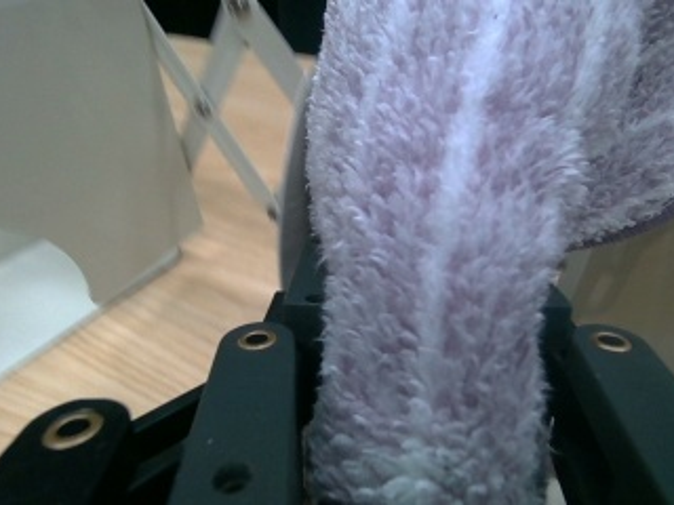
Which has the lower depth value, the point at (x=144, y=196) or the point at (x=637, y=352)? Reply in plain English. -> The point at (x=637, y=352) is closest.
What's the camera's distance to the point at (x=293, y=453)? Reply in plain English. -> Looks like 5.2 centimeters.
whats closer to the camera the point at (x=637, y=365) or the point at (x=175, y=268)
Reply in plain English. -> Pretty sure it's the point at (x=637, y=365).
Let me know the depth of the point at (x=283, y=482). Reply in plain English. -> 4.8 centimeters, roughly.
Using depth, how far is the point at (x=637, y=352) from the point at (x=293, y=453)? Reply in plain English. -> approx 5.4 centimeters
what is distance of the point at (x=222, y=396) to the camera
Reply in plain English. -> It's roughly 6.1 centimeters from the lens.
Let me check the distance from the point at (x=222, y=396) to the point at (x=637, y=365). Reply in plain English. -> The distance is about 5.9 centimeters.
